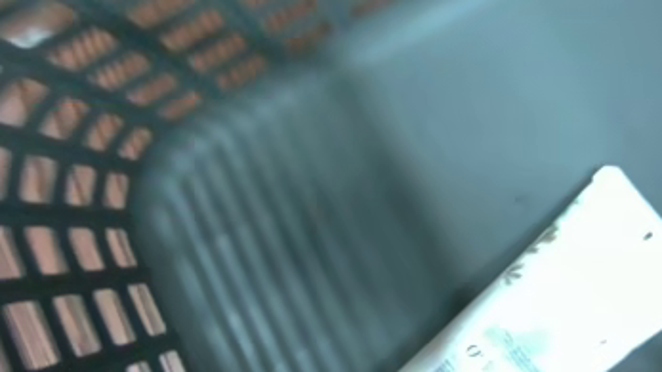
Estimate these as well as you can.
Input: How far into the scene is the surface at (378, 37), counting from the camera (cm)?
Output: It's 31.3 cm away.
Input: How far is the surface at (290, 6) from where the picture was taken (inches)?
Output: Around 11.3 in.
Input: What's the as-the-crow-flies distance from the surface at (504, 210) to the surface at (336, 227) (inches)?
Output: Roughly 3.3 in in a straight line.
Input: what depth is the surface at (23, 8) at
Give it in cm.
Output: Roughly 23.0 cm.
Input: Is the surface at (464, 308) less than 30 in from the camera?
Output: Yep.
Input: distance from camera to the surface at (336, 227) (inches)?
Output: I'd say 12.3 in.
